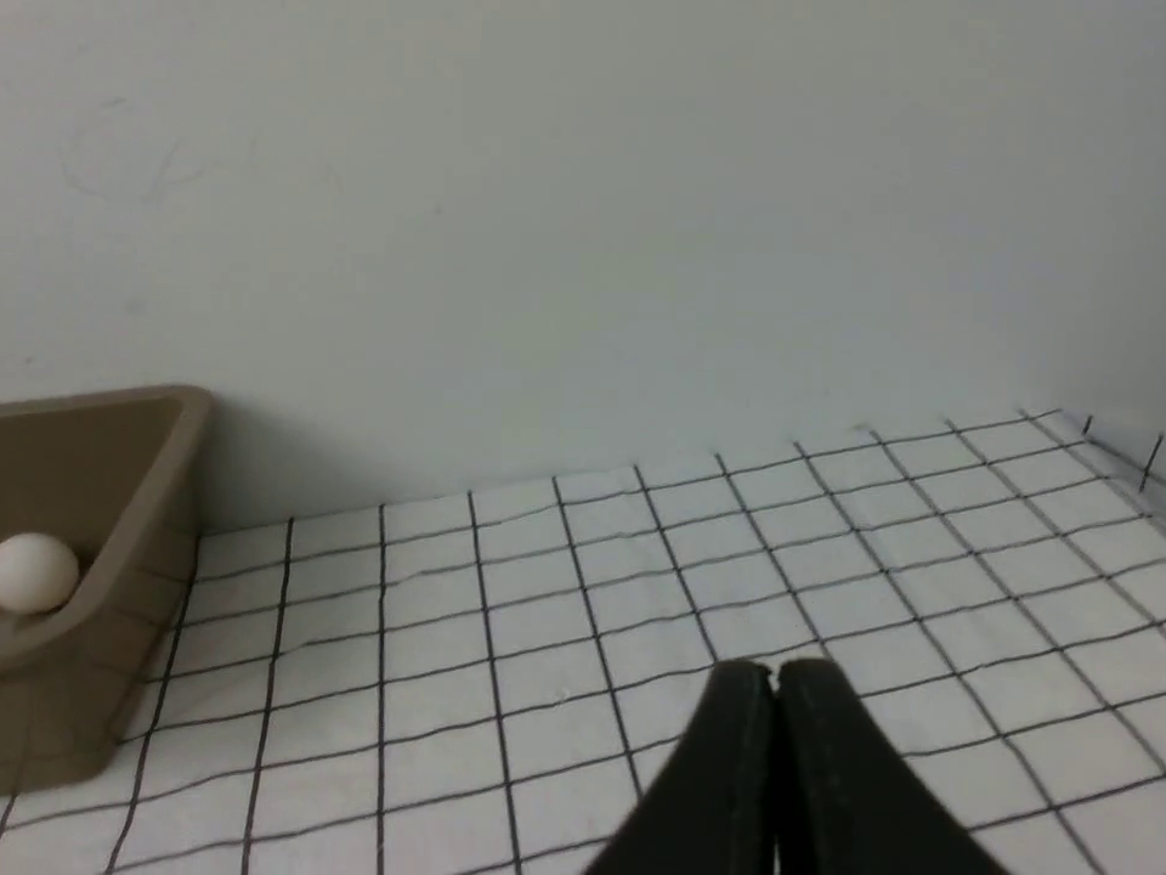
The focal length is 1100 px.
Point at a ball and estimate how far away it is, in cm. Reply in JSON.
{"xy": [32, 563], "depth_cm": 55.1}
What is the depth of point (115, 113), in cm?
51.2
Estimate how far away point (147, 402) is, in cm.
56.2
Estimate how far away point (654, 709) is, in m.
0.468
